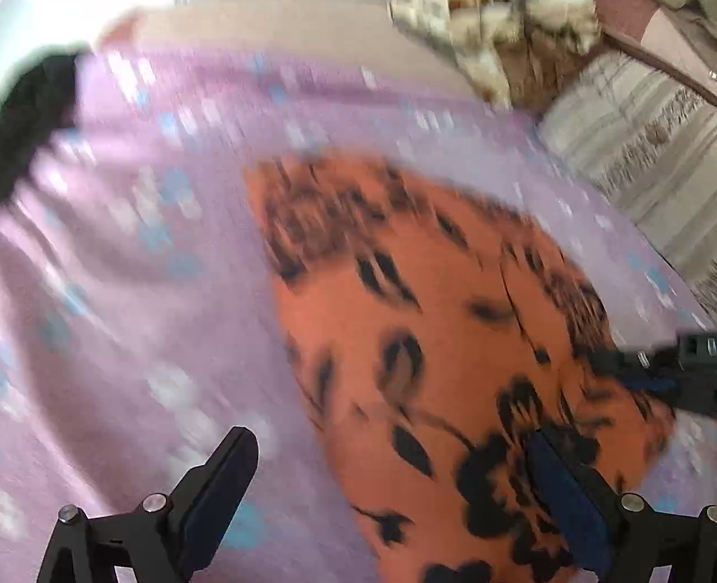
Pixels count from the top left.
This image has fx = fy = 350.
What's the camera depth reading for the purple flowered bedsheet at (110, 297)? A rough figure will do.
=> 7 inches
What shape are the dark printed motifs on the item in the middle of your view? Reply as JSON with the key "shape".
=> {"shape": "flowers and leaves"}
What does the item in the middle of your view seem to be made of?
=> It seems to be made of soft fabric.
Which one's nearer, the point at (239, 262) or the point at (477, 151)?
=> the point at (239, 262)
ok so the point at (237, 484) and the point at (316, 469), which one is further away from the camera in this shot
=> the point at (316, 469)
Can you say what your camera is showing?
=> I see an orange cloth item with a black floral print lying on a rumpled purple flowered sheet, with dark gripper parts at the edges of the view.
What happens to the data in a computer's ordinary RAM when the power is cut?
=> It is lost, because ordinary RAM only holds data while it has power.
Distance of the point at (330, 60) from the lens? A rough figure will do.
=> 16 inches
